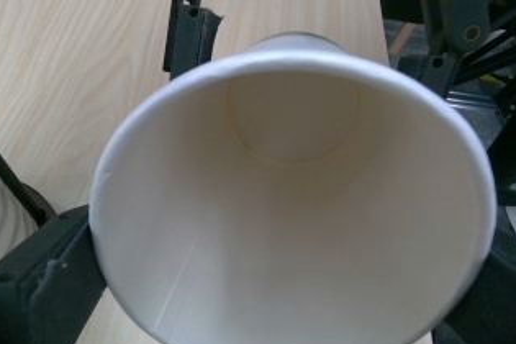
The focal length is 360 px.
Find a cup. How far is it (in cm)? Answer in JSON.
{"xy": [287, 221], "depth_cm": 12.6}
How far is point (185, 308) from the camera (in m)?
0.095
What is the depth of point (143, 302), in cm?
8.9
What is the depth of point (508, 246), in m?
0.069
